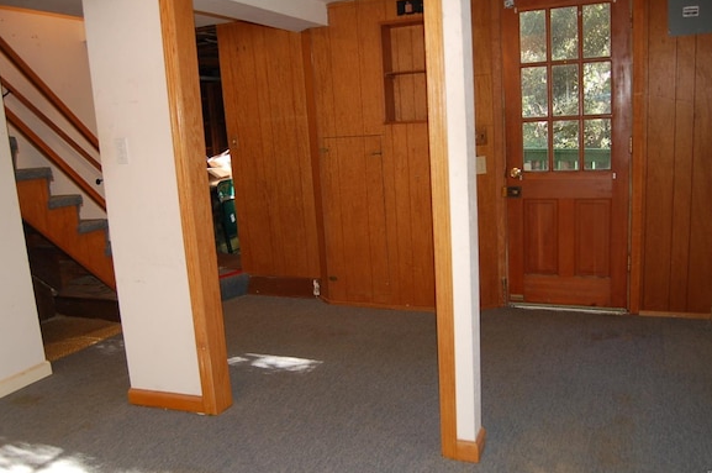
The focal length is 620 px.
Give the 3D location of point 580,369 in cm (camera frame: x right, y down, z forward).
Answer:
(125, 74, 343)

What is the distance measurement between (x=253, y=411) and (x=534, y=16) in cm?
314

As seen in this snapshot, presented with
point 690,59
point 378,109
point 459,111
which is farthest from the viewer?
point 378,109

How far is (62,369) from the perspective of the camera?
12.8ft

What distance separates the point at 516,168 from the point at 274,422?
250cm

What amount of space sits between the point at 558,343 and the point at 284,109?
9.08ft

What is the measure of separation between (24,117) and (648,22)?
4637mm

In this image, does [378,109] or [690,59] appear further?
[378,109]

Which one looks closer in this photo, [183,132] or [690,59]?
[183,132]

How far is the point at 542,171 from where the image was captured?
436cm

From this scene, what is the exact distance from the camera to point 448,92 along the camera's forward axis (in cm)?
235

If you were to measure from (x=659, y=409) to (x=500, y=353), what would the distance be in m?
0.99

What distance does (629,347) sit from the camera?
12.1 feet

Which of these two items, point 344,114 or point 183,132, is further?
point 344,114

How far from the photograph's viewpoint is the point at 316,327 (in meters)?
4.44

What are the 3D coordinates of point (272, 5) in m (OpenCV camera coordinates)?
(-0.53, -1.46, 3.89)

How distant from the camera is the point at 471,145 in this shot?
2459mm

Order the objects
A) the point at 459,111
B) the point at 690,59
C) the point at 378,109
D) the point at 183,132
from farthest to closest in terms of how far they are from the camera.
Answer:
the point at 378,109
the point at 690,59
the point at 183,132
the point at 459,111

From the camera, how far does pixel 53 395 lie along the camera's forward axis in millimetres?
3508

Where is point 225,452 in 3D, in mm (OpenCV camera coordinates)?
(-590, 974, 2789)

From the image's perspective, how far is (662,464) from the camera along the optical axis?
2472 mm

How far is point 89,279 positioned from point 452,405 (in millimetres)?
3998

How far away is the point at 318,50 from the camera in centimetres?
465
